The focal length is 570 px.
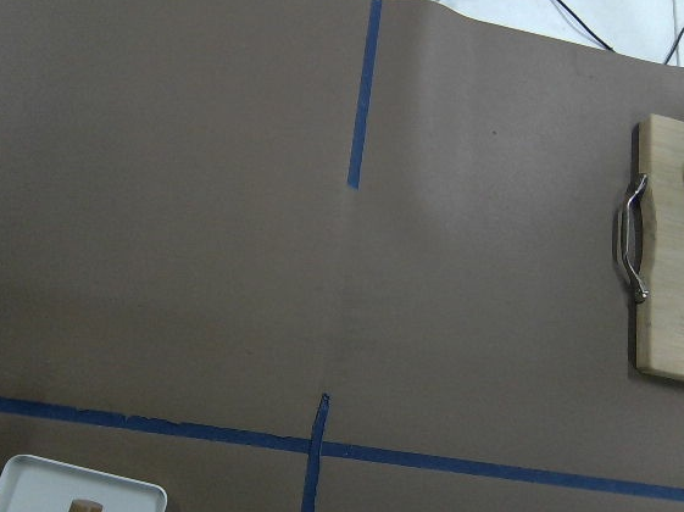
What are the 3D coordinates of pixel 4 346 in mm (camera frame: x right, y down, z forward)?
(-232, 62, 388)

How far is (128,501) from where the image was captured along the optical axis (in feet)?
1.22

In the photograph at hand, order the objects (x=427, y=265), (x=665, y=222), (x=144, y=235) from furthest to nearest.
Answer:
(x=665, y=222) → (x=427, y=265) → (x=144, y=235)

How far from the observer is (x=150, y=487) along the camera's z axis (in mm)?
377

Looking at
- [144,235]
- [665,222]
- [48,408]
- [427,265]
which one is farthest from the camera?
[665,222]

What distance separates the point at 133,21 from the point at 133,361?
0.28 m

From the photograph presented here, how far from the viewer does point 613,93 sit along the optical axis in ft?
1.77

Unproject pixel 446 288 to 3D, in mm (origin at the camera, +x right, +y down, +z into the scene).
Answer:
(84, 26, 455)

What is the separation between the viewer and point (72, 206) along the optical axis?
423mm

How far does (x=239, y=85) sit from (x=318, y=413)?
0.27 meters

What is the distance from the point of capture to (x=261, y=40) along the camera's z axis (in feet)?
1.61

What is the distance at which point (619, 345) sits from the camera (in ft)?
1.53

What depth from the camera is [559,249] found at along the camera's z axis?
1.580 ft

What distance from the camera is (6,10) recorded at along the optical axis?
1.507 feet

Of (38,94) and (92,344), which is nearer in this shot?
(92,344)

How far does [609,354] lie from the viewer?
46.2cm

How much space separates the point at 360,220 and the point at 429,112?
121mm

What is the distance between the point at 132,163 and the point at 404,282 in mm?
231

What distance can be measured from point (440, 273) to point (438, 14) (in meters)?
0.25

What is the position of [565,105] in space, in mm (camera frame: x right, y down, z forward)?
(206, -139, 526)

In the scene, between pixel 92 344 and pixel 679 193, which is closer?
pixel 92 344

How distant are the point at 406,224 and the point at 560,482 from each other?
0.752 ft

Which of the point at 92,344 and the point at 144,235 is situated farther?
the point at 144,235
